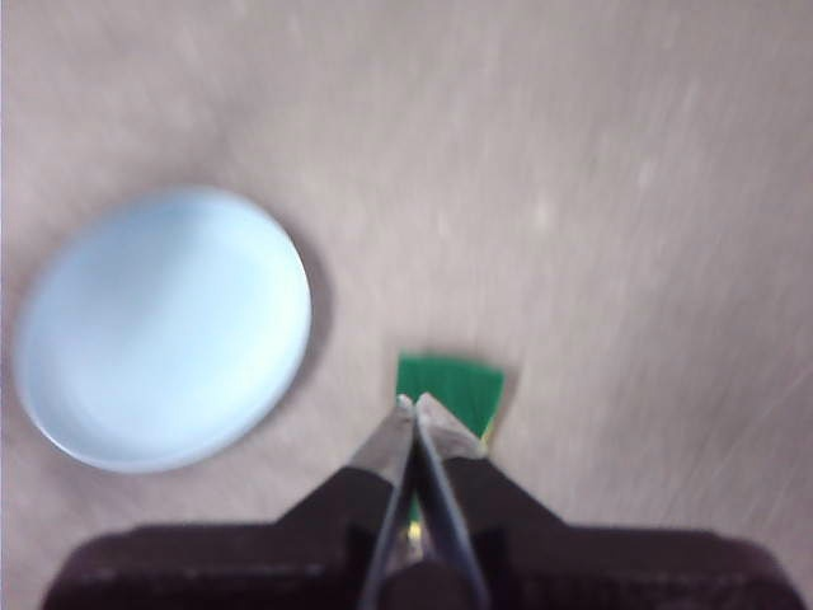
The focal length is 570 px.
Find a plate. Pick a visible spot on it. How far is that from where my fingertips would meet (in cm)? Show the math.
Where the fingertips would meet: pixel (416, 413), depth ≈ 13.4 cm
Plate: pixel (167, 329), depth ≈ 41.1 cm
Forward = object depth − fingertip depth = 41.1 − 13.4 = 27.7 cm
Right of the fingertips ≈ -17.8 cm
Down from the fingertips ≈ -0.7 cm
Distance = √(forward² + right² + down²) = √(27.7² + (-17.8)² + (-0.7)²) = 32.9 cm
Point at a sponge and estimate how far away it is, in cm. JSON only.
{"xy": [450, 392], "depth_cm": 34.5}
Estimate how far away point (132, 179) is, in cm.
48.1
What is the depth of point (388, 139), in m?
0.480
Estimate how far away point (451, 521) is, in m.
0.085
